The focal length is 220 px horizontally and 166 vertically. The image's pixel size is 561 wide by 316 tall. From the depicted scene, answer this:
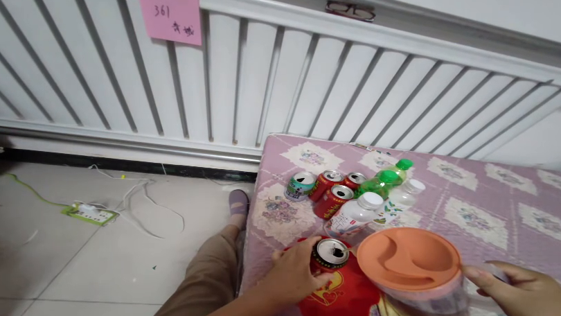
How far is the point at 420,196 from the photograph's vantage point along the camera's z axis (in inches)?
26.33

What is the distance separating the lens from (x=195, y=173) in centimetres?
120.0

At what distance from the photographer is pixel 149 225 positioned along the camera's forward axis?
0.903 m

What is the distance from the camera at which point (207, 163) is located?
1105 mm

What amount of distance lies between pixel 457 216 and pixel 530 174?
757mm

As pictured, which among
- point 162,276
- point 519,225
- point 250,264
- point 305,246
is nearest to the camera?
point 305,246

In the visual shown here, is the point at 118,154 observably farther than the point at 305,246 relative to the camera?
Yes

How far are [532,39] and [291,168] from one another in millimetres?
812

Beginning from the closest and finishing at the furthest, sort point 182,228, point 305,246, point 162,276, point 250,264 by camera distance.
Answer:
point 305,246 → point 250,264 → point 162,276 → point 182,228

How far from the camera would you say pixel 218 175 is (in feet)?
4.063

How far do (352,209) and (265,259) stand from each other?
0.216m

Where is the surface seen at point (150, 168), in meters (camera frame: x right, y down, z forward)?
(-0.705, 0.084, 1.193)

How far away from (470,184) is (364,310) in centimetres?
79.8

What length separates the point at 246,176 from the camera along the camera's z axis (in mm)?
1404

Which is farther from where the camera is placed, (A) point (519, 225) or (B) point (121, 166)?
(B) point (121, 166)

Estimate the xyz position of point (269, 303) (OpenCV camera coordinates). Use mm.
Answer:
(-14, 259, 261)

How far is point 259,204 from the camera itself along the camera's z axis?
1.766ft

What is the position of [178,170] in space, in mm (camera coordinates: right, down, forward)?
(-547, 93, 1178)

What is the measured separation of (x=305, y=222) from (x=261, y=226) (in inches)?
4.30

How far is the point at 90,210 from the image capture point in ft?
2.873

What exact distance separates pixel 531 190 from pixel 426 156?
0.433 m

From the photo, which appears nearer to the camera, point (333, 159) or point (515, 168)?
point (333, 159)

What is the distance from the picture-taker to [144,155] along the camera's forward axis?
42.00 inches
